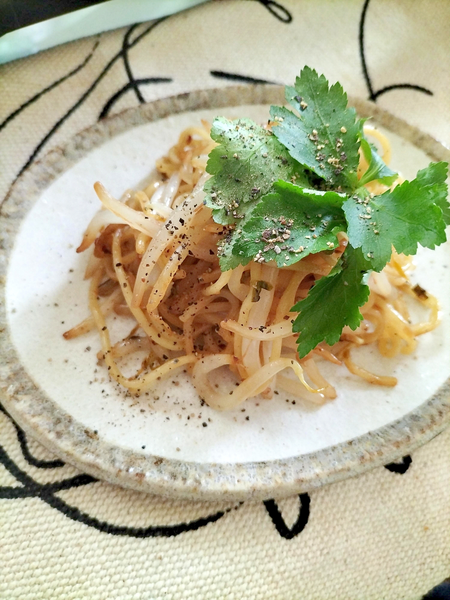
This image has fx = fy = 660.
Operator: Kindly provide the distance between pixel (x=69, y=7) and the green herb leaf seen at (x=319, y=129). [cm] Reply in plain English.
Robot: I'd say 17.0 cm.
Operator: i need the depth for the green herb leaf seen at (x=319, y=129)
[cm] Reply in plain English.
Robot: I'd estimate 21.5 cm.
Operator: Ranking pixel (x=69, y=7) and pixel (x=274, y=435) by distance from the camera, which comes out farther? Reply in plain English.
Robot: Probably pixel (x=69, y=7).
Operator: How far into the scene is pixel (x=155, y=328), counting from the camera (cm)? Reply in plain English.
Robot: 22.6 cm.
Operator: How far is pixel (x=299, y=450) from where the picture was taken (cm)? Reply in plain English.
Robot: Its depth is about 20.9 cm.
